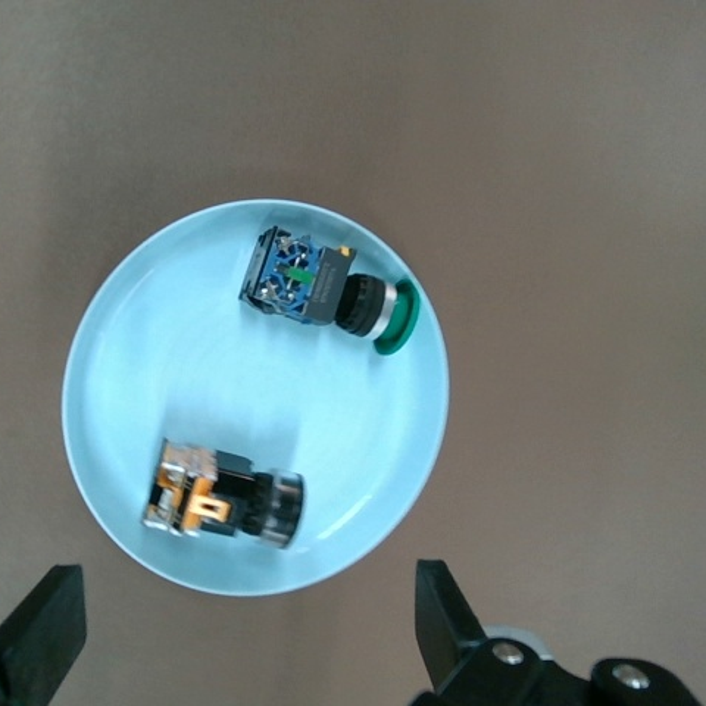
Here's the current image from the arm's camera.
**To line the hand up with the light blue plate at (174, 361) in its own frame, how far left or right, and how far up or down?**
The gripper should go 4.3 cm left and 5.2 cm up.

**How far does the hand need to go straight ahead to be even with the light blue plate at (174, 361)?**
10.4 cm from the fingertips.

